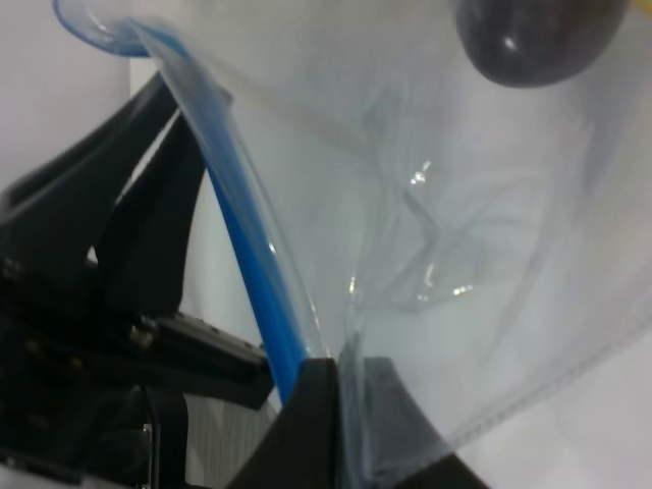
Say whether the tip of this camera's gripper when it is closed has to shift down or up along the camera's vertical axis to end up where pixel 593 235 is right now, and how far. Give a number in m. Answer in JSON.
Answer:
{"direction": "up", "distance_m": 0.035}

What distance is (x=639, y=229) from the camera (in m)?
0.188

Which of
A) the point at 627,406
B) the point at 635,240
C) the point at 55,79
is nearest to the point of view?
the point at 627,406

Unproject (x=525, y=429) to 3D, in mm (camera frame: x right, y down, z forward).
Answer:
(79, 71, 245)

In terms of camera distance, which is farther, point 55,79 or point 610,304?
point 55,79

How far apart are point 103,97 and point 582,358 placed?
0.728 m

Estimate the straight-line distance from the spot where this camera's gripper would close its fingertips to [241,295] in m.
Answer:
0.399

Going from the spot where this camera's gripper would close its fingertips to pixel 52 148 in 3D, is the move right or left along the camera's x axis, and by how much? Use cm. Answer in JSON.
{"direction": "left", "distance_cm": 36.5}

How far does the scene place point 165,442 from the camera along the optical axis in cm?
56.2

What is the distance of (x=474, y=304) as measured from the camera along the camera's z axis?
0.801 feet

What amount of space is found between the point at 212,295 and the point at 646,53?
17.68 inches

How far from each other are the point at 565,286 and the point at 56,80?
706 millimetres

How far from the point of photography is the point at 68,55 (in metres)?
0.725

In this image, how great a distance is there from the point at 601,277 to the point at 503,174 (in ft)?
0.172

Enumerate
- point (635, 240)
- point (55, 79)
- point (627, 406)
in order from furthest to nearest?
point (55, 79)
point (635, 240)
point (627, 406)

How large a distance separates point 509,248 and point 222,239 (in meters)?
0.350

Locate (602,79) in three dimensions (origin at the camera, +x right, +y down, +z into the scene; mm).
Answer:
(95, -58, 212)

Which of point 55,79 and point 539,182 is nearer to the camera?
point 539,182

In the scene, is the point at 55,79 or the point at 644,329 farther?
the point at 55,79

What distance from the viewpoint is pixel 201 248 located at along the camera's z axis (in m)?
0.598

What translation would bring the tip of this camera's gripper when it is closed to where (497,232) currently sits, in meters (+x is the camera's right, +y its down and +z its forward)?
(0.060, -0.037, 0.111)

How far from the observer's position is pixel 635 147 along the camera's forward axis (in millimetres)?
200

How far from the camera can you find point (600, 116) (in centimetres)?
21.3

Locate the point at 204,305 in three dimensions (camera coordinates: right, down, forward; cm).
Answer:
(-11.8, 5.6, 60.5)

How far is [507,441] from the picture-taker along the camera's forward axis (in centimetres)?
25.3

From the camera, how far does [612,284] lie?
193 mm

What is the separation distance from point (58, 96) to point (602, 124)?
2.326 feet
